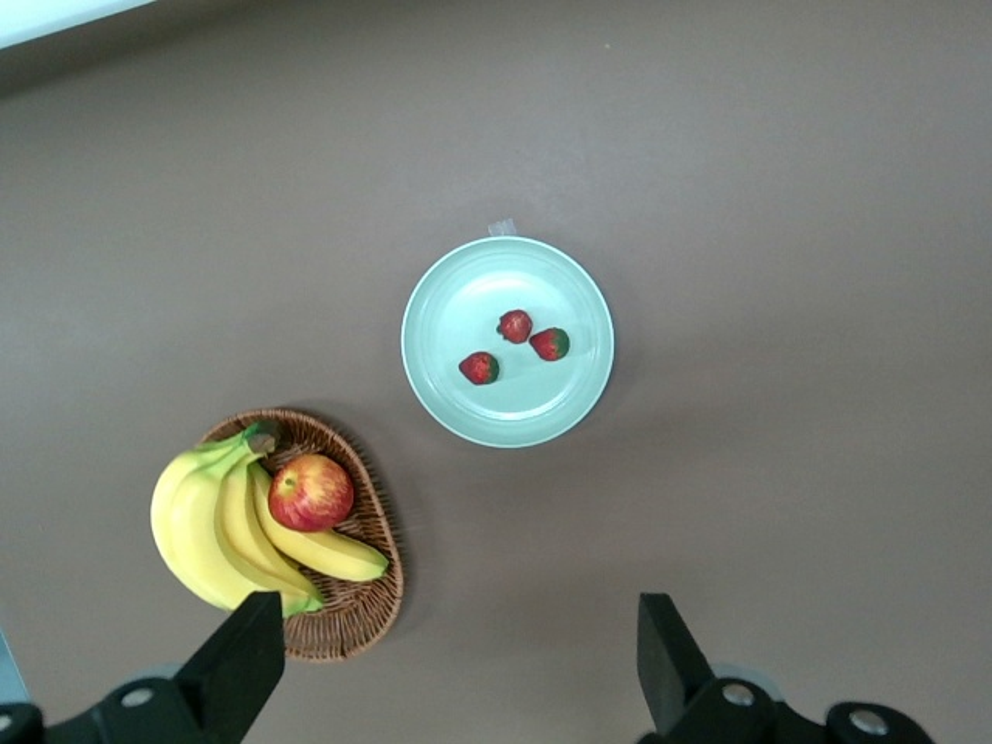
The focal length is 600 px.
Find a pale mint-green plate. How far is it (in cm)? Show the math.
Location: (487, 278)
Opposite edges: (402, 341), (613, 341)
Span in pixels = 613 - 402 = 211 px
Physical span ≈ 19.7 cm
Depth = focal length × physical span / span in pixels = 600 × 19.7 / 211 = 56.0 cm
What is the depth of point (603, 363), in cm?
55.7
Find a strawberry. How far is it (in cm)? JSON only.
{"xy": [552, 341], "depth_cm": 54.4}
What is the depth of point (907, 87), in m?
0.51
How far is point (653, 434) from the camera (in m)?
0.58
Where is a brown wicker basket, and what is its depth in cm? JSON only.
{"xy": [357, 616], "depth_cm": 63.9}
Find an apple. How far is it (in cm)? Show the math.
Location: (312, 495)
Opposite edges: (268, 492), (352, 492)
Span in pixels = 352 - 268 = 84 px
Physical span ≈ 7.7 cm
Depth = focal length × physical span / span in pixels = 600 × 7.7 / 84 = 55.0 cm
